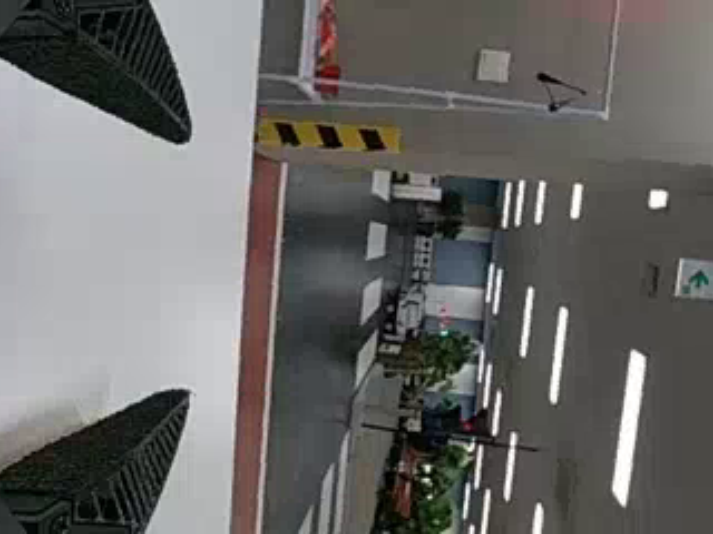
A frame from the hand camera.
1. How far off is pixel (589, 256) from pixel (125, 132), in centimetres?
About 574.6cm.
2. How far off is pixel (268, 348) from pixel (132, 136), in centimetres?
About 300.8cm.
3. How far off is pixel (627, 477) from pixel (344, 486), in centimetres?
About 368.3cm.
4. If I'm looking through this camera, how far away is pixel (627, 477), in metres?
About 3.713m.
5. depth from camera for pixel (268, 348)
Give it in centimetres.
About 326.0cm.
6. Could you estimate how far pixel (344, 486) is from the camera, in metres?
About 6.320m.
